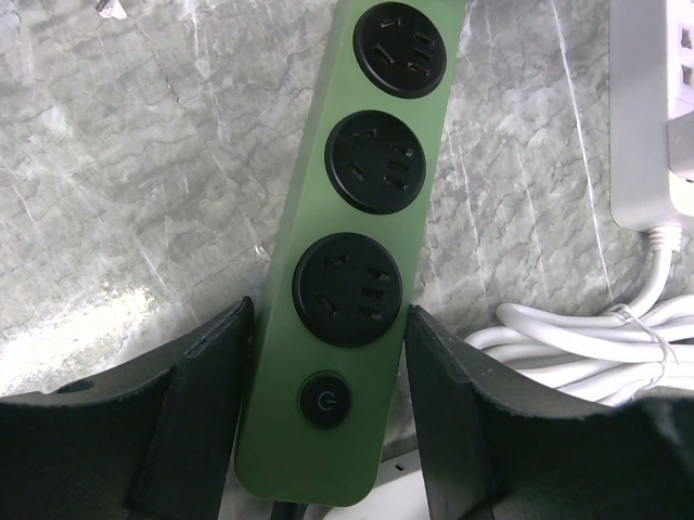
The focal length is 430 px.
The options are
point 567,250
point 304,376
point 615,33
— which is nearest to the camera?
point 304,376

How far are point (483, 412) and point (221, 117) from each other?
140 mm

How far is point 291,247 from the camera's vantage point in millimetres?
129

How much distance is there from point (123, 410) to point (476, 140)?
0.18m

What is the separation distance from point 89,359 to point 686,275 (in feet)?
0.95

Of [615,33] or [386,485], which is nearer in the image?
[386,485]

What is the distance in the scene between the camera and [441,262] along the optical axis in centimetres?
18.2

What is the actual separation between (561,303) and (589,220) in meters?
0.05

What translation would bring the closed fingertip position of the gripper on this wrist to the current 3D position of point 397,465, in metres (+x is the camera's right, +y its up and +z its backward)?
(0.025, -0.058, -0.008)

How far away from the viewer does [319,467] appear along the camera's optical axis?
12.5cm

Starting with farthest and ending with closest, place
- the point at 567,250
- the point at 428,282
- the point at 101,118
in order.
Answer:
the point at 567,250 > the point at 428,282 > the point at 101,118

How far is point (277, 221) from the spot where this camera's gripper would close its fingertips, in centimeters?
4.1

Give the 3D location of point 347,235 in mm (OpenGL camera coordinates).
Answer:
(1, 8, -130)

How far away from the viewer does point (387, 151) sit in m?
0.14

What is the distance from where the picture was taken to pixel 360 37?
142 mm

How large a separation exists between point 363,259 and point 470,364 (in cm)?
5.0

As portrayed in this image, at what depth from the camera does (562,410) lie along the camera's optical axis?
61mm

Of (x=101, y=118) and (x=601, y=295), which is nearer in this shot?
(x=101, y=118)

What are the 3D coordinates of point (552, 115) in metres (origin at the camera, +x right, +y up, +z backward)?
(0.105, 0.075, -0.213)

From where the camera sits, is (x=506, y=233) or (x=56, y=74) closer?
(x=56, y=74)

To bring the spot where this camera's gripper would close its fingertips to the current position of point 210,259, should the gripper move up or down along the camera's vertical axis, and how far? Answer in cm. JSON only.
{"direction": "up", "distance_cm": 1.9}

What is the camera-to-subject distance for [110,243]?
142 mm

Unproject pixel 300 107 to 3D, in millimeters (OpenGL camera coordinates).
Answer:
(-18, 62, -170)

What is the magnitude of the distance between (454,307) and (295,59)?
12.3 centimetres

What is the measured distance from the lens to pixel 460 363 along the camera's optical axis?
91mm

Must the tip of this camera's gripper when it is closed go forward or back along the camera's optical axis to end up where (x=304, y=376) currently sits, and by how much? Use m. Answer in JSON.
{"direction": "back", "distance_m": 0.024}

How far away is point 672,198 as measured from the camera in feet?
0.63
